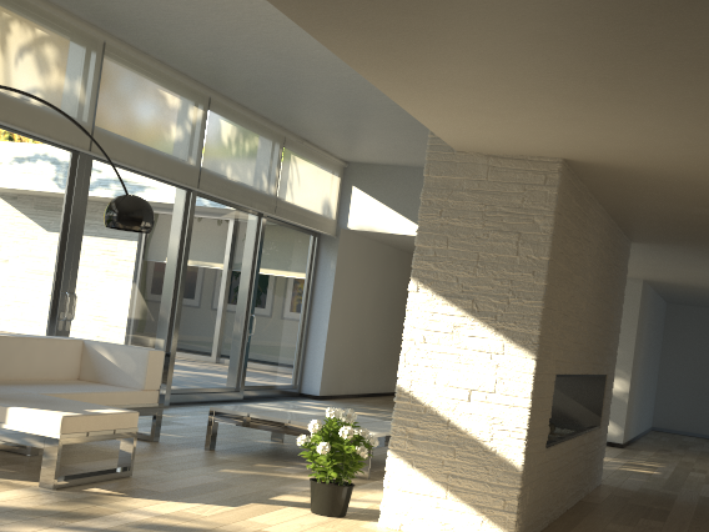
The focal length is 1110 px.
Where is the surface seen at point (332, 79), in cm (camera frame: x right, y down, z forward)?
(-19, -158, 945)

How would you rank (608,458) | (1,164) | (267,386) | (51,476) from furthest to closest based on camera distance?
(267,386), (608,458), (1,164), (51,476)

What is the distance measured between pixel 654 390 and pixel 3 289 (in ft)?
37.3

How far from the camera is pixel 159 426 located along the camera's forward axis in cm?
779

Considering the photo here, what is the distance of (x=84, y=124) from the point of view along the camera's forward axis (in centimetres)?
860

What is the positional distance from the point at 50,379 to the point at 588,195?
3.71 m

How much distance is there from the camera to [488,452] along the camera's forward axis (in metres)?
5.50

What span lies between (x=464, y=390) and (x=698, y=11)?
288 cm

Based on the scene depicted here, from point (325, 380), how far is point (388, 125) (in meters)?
4.13

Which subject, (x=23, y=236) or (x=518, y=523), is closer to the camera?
(x=518, y=523)

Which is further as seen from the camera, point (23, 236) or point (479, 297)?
point (23, 236)

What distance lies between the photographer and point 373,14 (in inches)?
134

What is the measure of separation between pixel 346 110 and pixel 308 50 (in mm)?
2231

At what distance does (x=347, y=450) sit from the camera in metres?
5.74

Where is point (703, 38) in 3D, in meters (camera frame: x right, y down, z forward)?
(1.00, -0.65, 3.24)

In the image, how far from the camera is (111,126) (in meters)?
8.97

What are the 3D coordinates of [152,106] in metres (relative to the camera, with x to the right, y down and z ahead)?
(-1.75, -1.38, 9.55)

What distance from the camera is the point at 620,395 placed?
1281 cm

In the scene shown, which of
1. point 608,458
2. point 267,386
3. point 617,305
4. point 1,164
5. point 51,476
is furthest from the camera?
point 267,386

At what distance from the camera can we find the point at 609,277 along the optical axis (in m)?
7.92

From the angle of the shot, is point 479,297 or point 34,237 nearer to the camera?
point 479,297

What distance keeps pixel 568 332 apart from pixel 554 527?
1.13 m

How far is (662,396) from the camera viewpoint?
17009 millimetres
